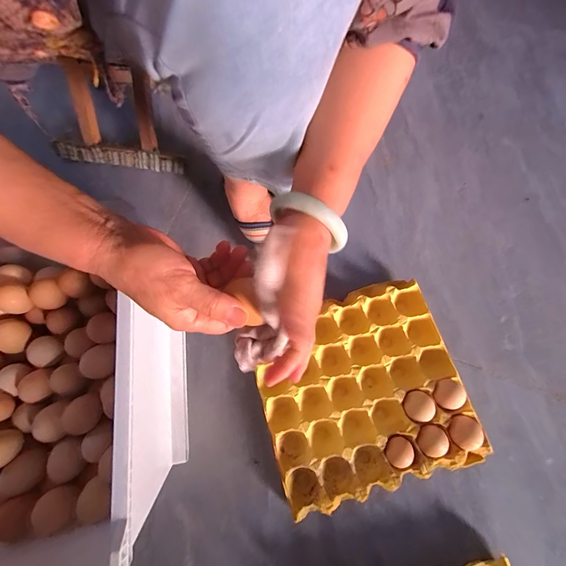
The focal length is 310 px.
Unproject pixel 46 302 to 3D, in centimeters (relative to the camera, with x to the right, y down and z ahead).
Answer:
(-30.6, 2.5, 39.9)

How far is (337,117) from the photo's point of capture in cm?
25.7

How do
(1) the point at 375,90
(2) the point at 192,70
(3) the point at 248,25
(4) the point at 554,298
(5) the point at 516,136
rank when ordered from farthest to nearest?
(5) the point at 516,136, (4) the point at 554,298, (1) the point at 375,90, (2) the point at 192,70, (3) the point at 248,25

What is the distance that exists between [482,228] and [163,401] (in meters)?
0.62

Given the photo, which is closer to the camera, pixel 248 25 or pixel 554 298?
pixel 248 25

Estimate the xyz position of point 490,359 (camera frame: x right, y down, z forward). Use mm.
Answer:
(335, 123, 498)

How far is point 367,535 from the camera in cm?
43.3

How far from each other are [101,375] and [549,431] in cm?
65.1

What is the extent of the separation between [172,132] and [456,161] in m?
0.57

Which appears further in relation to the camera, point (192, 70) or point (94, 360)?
point (94, 360)

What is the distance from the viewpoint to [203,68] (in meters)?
0.17

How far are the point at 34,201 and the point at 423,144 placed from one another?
2.080ft

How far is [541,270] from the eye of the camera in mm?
540

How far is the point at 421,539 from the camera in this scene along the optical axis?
1.386 ft

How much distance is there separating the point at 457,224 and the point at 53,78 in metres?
0.86

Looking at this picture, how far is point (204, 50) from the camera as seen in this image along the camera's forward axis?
15.5cm

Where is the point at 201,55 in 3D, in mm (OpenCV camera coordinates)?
(-42, -117, 159)

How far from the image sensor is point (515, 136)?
61.8 cm

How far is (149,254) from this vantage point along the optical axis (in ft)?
0.75

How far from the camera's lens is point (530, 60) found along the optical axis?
0.67 m

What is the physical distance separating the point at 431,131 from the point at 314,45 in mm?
568

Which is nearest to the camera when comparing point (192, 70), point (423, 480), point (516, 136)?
point (192, 70)
